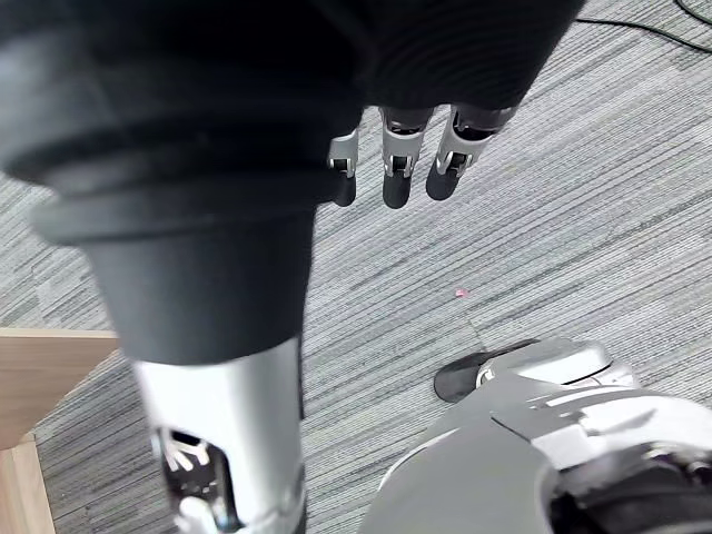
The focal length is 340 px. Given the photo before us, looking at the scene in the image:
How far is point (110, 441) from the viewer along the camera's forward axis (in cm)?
81.9

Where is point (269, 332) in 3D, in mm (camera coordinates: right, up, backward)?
(-12, -8, -54)

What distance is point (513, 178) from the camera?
0.59 meters

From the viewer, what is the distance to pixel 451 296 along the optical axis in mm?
606

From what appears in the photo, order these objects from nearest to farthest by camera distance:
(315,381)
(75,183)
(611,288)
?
1. (75,183)
2. (611,288)
3. (315,381)

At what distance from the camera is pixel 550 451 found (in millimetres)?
124

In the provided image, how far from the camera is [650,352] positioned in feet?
1.69

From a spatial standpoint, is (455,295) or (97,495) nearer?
(455,295)

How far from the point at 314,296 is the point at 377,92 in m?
0.63

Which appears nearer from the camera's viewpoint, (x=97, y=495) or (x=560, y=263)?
(x=560, y=263)

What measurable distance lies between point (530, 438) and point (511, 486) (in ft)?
0.10

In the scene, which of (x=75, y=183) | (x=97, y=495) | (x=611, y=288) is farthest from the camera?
(x=97, y=495)

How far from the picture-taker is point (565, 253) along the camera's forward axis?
56.1cm

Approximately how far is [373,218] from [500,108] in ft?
1.90

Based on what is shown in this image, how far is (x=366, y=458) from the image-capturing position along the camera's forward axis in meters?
0.62

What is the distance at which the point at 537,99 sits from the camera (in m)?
0.60

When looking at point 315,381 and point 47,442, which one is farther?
point 47,442

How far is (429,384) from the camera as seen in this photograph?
60.2 centimetres

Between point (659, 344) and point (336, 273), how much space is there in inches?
21.42

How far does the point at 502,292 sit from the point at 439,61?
582mm

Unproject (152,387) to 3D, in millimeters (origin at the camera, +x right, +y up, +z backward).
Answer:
(-30, -17, -53)

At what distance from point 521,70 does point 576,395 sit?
147 mm

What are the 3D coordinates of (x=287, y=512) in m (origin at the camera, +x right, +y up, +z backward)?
(-0.010, -0.041, -0.060)
